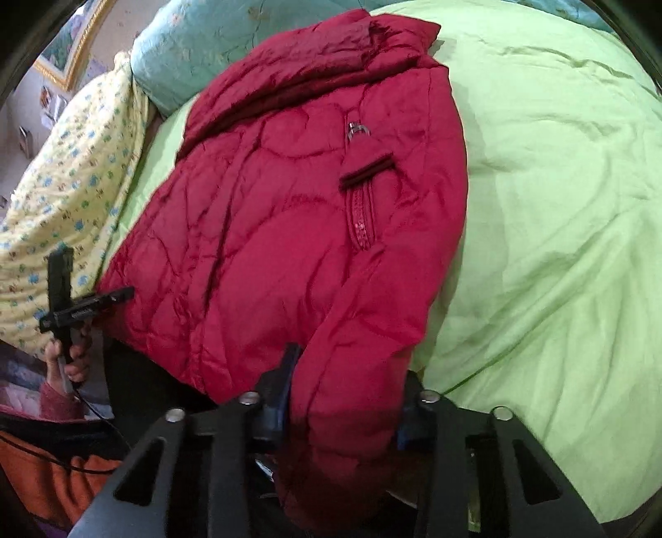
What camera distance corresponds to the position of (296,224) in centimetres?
16.6

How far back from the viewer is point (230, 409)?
6.9 cm

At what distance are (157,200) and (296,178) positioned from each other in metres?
0.295

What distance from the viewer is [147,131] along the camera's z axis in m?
0.598

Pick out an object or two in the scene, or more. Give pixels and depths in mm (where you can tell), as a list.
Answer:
- yellow patterned quilt (62,215)
- jacket (281,232): 167 mm

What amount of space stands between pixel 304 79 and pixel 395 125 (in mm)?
172

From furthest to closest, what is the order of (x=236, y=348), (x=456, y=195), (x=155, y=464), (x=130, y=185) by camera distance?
(x=130, y=185)
(x=236, y=348)
(x=456, y=195)
(x=155, y=464)

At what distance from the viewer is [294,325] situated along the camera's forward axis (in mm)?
132

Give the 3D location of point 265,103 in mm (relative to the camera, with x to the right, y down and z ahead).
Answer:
(-92, -236, 264)

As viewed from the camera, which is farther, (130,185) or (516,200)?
(130,185)

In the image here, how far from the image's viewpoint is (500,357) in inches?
3.84

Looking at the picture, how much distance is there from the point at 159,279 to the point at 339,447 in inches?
10.38

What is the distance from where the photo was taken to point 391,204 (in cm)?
13.5

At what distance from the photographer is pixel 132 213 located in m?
0.472

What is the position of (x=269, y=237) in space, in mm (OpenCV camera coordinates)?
(-45, -31, 169)

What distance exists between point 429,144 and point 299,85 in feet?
0.721

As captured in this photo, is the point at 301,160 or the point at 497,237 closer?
the point at 497,237

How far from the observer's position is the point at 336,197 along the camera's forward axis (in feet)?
0.536
